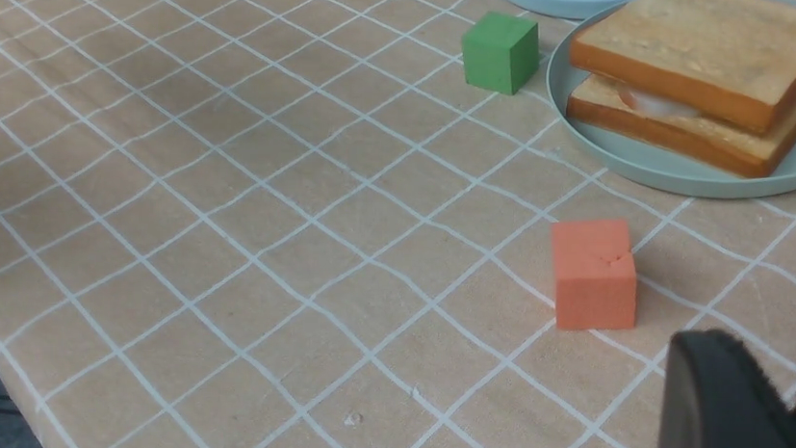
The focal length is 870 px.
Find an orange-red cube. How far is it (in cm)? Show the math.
Pixel: (594, 273)
Opposite edges: (591, 221), (598, 328)
Apparent span = √((598 − 591)² + (328 − 221)²) = 107 px
Physical span ≈ 4.8 cm
Distance = focal length × physical span / apparent span = 870 × 4.8 / 107 = 39.0 cm
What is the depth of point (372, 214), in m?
0.473
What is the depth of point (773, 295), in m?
0.398
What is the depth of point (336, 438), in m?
0.371
